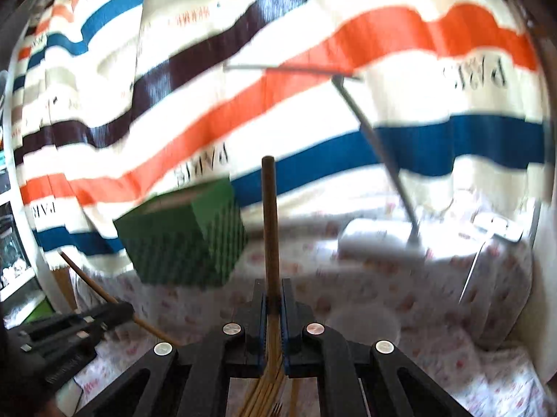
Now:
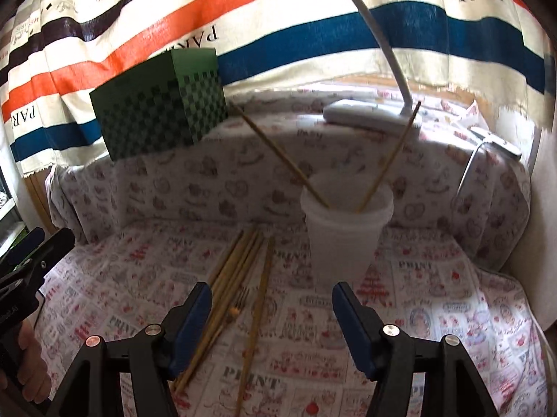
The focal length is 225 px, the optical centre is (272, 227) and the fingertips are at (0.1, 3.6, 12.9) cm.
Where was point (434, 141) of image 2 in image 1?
[439, 258]
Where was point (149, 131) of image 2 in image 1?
[178, 270]
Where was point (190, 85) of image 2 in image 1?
[213, 231]
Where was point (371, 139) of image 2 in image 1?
[382, 272]
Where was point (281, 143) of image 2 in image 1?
[301, 284]
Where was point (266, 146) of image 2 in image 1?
[289, 287]
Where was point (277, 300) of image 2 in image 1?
[305, 411]
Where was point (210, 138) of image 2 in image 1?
[236, 277]
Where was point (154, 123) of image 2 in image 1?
[182, 265]
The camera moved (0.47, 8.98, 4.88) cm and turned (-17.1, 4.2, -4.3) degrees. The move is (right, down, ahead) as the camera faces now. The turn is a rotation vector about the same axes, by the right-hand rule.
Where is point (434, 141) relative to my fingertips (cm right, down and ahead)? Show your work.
Same point in image 1: (439, 258)
Lens distortion: too large to triangulate
Depth ≈ 21.0 cm
Right of the camera ≈ 20.1 cm
Down from the camera ≈ -10.7 cm
From the fingertips = (right, down, depth) - fingertips = (20.1, -10.7, 21.0) - (0.1, 3.6, 12.9) = (20.0, -14.3, 8.1) cm
Would the fingertips close on that exact spot? no
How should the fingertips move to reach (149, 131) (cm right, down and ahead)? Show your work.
Same point in image 1: (178, 270)
Lens distortion: too large to triangulate
Depth ≈ 24.7 cm
Right of the camera ≈ -16.4 cm
Down from the camera ≈ -12.8 cm
From the fingertips = (right, down, depth) - fingertips = (-16.4, -12.8, 24.7) - (0.1, 3.6, 12.9) = (-16.5, -16.4, 11.8) cm
Would the fingertips close on that exact spot? no
